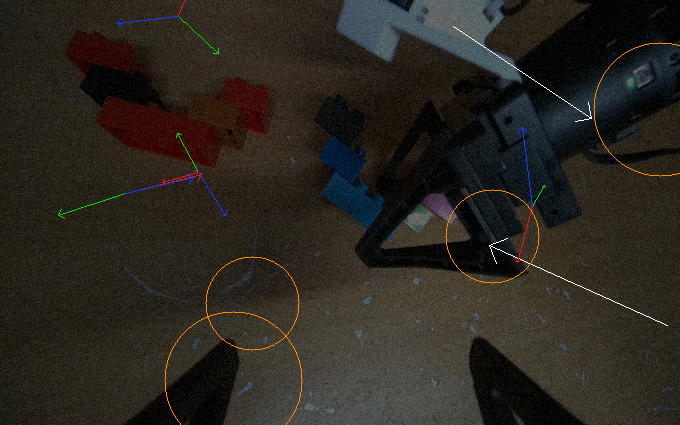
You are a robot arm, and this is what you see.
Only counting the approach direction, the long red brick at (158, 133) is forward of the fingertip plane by 10.6 centimetres.
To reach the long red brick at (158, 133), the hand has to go left.
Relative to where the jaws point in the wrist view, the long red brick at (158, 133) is 6.1 centimetres up.
